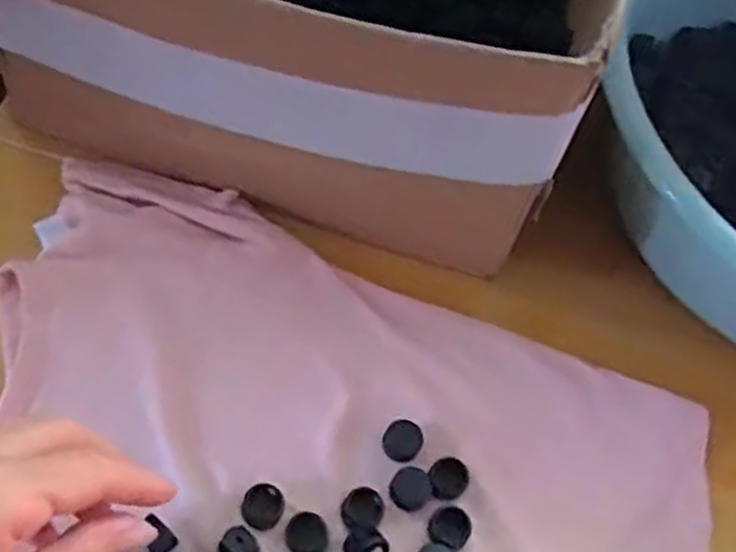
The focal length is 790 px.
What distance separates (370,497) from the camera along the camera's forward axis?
13.22 inches

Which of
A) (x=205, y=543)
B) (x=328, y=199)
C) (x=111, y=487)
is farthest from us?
(x=328, y=199)

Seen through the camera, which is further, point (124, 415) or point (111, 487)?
point (124, 415)

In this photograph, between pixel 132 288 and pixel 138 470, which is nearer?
pixel 138 470

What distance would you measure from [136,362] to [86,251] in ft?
0.20

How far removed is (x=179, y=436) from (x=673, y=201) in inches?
9.47

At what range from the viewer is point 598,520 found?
0.35 m

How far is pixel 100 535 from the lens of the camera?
26.5 centimetres

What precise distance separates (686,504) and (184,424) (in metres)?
0.23

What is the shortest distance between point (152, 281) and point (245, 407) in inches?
2.98

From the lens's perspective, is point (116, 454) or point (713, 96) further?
point (713, 96)

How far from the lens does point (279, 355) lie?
1.191 feet

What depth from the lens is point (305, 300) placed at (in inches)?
14.77

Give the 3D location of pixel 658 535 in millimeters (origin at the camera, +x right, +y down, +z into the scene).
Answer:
(127, 114, 352)

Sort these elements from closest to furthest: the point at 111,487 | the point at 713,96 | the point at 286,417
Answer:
the point at 111,487 → the point at 286,417 → the point at 713,96

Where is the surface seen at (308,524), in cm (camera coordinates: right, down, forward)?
(-2.4, 10.3, 32.4)

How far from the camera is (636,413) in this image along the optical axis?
0.37 metres

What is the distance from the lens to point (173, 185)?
39.5 centimetres

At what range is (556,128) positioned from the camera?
0.30 meters

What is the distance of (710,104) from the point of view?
0.44 m

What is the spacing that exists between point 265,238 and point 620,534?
0.21 meters

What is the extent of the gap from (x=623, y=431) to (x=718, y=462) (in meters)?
0.05

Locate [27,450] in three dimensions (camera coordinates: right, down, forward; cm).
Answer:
(-11.0, 5.6, 24.9)
